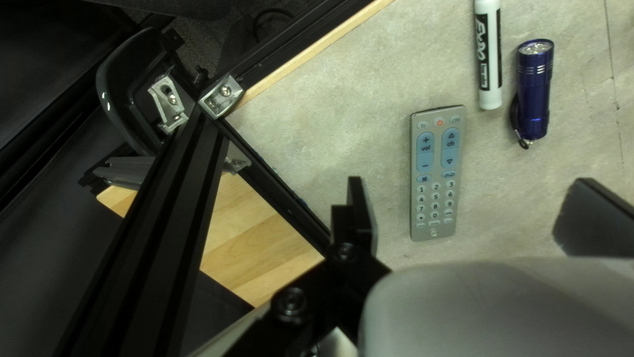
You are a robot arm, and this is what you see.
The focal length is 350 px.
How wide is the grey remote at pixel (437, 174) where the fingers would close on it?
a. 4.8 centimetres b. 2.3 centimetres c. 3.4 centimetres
a. 4.8 centimetres
